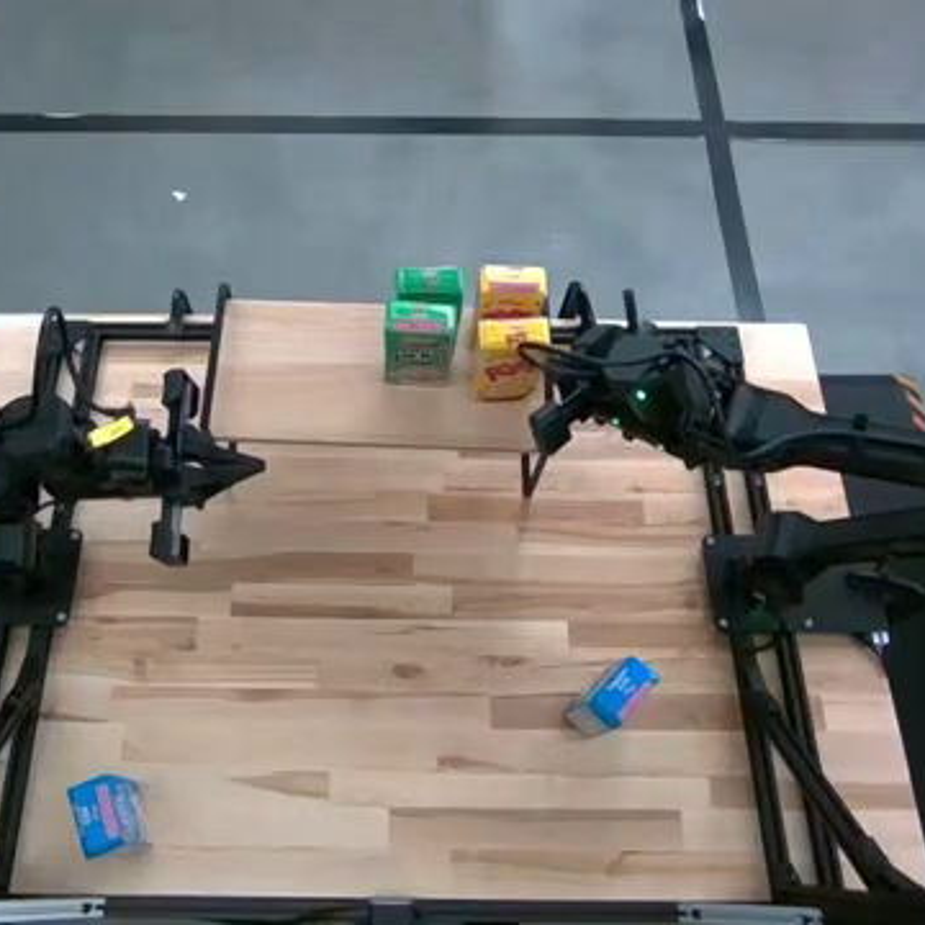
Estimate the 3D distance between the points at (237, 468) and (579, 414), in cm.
36.9
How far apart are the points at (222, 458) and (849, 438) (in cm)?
55.9
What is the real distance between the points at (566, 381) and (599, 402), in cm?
4.6
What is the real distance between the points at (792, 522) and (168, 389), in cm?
67.7
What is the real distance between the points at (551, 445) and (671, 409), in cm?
14.1
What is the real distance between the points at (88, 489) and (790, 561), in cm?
73.2
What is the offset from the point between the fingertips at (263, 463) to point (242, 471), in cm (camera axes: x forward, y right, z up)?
-0.8, -1.8, -0.7
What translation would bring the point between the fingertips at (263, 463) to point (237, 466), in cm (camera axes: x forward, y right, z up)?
-0.7, -2.3, -0.2
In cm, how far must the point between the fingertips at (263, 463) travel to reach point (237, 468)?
2.4
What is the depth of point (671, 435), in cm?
78.9
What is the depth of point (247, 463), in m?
0.76
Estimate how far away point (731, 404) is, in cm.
75.9
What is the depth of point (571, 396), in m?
0.87
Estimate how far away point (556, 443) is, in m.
0.86
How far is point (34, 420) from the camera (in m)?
0.69
